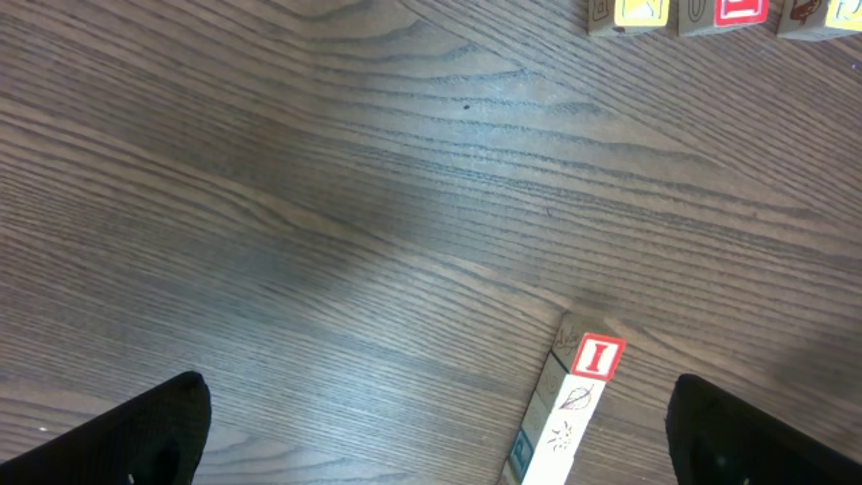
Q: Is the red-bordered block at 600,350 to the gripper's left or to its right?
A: Going by the photo, right.
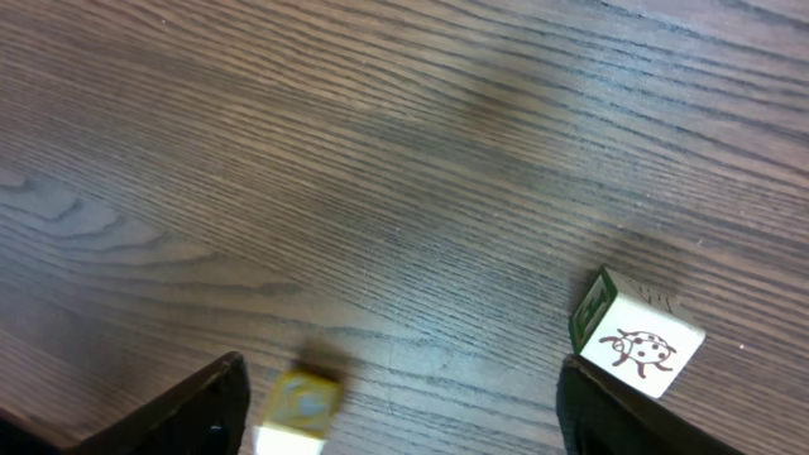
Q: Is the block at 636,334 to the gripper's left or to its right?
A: Going by the photo, right.
